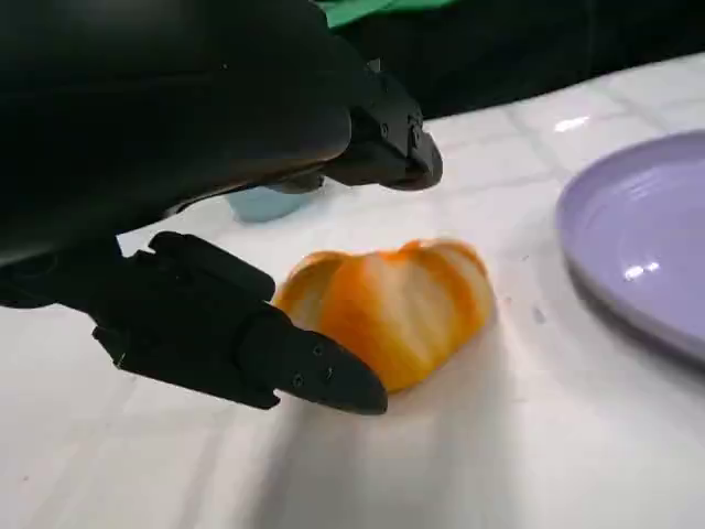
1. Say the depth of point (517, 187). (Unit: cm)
30.8 cm
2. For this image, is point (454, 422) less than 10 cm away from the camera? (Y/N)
N
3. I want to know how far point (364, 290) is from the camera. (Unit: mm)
160 mm
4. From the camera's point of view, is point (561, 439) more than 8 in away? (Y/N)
N
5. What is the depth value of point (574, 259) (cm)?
19.8 cm
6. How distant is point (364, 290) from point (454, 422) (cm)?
6.5 cm
